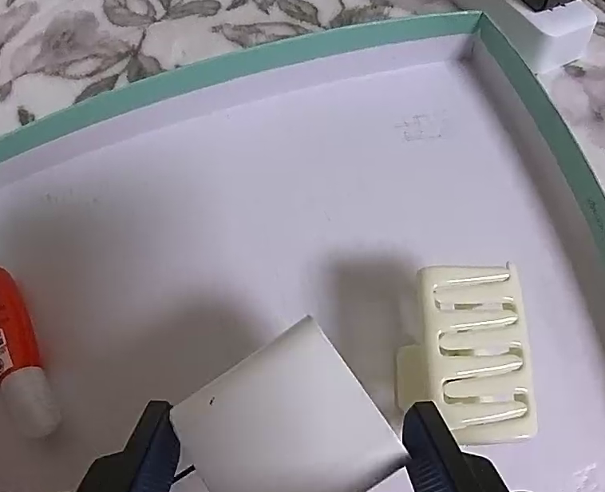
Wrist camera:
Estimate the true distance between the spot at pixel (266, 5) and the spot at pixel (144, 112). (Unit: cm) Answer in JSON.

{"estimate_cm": 10.0}

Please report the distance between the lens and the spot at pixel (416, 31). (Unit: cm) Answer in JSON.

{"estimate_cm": 20.6}

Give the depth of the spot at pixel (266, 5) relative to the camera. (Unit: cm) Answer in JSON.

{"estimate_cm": 25.1}

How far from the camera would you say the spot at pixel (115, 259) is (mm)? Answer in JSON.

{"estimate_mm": 193}

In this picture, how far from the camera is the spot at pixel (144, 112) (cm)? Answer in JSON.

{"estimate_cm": 20.8}

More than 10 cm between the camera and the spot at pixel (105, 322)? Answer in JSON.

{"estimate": true}

